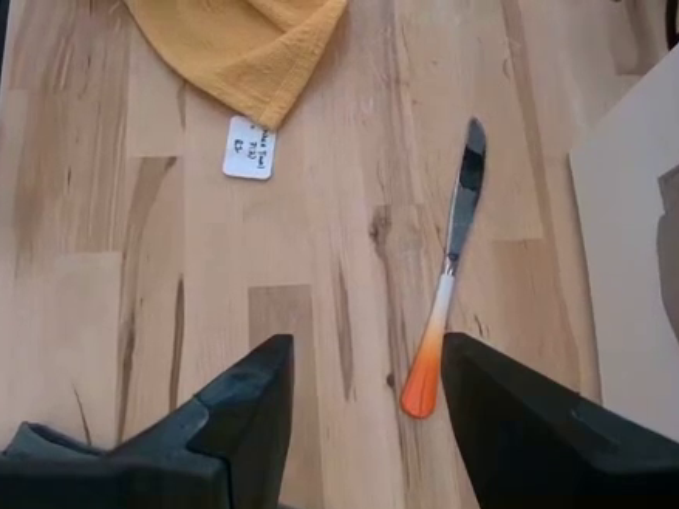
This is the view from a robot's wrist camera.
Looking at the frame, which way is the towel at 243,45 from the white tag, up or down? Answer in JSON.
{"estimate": "up"}

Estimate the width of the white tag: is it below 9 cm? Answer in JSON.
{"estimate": true}

